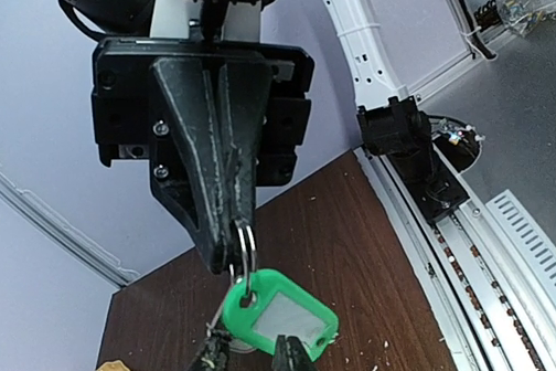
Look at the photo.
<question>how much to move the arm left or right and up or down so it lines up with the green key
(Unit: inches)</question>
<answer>Right 0.3 inches, up 0.4 inches.</answer>
